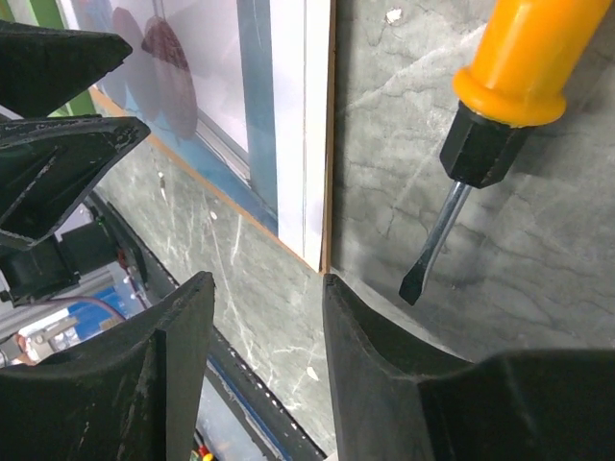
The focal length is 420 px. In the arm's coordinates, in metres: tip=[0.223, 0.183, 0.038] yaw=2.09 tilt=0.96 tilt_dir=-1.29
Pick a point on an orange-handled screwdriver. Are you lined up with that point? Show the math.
Orange-handled screwdriver: at (491, 106)
Going straight down, the gripper lands at: (316, 255)
Gap right in the image ≈ 0.054 m
Gap up in the image ≈ 0.081 m
Image right, in the arm's axes = (cos(yaw), sin(yaw)) = (cos(2.09), sin(2.09)) = (-0.496, 0.868)
Image up, in the arm's axes = (-sin(yaw), cos(yaw)) = (-0.868, -0.496)
Move = gap right * image right + gap up * image up = 0.054 * (-0.496, 0.868) + 0.081 * (-0.868, -0.496) = (-0.097, 0.007) m
Target = tip + move = (0.223, 0.183) + (-0.097, 0.007) = (0.126, 0.190) m
Length of the move = sqrt((-0.097)^2 + 0.007^2) = 0.097 m
Lined up (within 0.02 m)? 0.097 >= 0.02, so no
